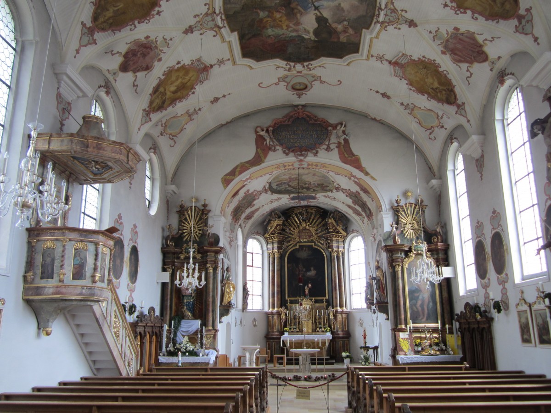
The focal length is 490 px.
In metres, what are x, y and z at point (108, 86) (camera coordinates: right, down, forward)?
(-4.39, -3.16, 12.81)

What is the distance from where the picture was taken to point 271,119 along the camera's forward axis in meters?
18.4

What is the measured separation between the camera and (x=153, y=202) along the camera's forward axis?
16719mm

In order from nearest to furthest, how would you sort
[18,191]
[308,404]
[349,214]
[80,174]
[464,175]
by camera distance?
[18,191]
[80,174]
[308,404]
[464,175]
[349,214]

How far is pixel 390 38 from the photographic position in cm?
1362

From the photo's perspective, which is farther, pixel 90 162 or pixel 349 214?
pixel 349 214

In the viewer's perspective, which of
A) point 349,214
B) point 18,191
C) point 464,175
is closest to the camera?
point 18,191

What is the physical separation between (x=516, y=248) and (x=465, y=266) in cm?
398

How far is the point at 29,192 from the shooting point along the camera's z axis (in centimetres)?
607

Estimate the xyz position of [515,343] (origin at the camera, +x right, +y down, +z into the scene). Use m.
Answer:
(5.81, 3.33, 11.81)

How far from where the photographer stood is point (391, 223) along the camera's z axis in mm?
17281

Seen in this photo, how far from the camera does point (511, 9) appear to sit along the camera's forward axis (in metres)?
10.5

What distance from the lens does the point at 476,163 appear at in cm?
1423

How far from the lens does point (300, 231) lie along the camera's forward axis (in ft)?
87.7

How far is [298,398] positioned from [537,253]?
5.47 m

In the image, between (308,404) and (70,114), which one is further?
(308,404)

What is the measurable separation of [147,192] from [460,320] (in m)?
10.9

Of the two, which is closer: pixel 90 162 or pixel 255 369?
pixel 90 162

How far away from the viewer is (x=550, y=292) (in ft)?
32.7

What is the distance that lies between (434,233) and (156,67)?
10.6 m

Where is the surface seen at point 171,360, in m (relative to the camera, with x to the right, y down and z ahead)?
(-3.22, 4.75, 15.04)

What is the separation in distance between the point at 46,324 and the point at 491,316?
35.8 ft

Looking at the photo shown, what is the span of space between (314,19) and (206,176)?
7316mm
